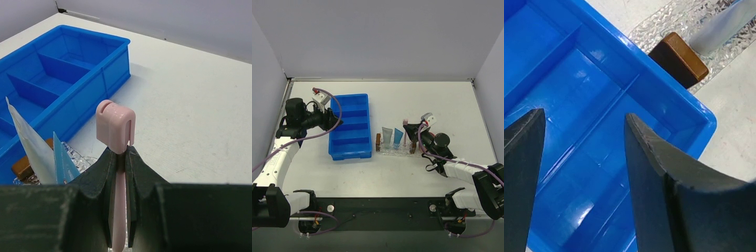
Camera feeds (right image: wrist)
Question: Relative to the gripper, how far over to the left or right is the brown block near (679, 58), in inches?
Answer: Right 3.7 in.

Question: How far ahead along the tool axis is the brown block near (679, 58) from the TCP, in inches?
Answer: Approximately 5.7 in.

